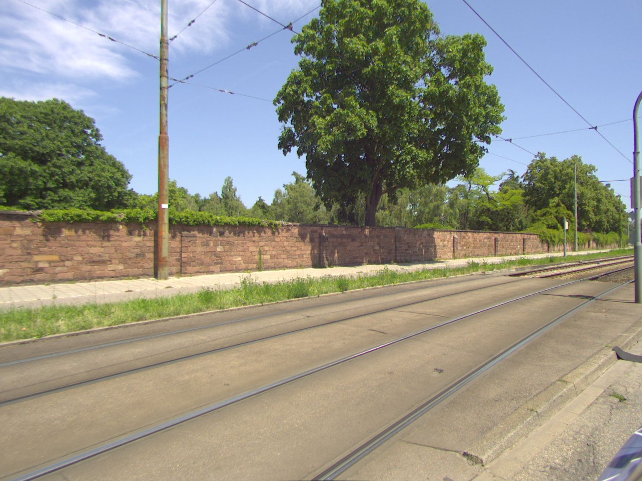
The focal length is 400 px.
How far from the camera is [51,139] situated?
42.7 metres

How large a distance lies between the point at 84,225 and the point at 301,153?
1091 cm

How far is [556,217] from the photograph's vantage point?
48.5 metres

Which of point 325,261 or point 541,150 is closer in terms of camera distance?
point 325,261

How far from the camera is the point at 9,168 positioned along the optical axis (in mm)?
41136

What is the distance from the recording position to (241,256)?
16.0m

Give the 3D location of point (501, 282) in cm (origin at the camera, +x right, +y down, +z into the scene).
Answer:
(654, 146, 1431)

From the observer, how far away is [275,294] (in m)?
9.50

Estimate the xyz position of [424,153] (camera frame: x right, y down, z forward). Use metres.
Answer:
(5.31, -4.27, 20.23)

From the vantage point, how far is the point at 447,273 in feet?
51.1

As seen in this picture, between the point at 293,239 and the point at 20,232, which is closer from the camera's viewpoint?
the point at 20,232

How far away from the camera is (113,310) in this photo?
7551 millimetres

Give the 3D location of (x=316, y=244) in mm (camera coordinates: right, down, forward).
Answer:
(-191, 180, 18852)

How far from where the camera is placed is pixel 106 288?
1088 cm

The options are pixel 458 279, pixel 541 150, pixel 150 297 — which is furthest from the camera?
pixel 541 150

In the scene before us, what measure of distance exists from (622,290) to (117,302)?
1328cm

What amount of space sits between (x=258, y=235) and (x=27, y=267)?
7770 millimetres

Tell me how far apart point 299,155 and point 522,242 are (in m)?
26.9

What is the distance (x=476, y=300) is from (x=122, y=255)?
10.7 meters

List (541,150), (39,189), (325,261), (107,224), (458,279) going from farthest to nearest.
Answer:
(541,150) → (39,189) → (325,261) → (458,279) → (107,224)

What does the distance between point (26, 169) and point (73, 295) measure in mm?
38276

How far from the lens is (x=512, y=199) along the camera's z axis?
223 feet
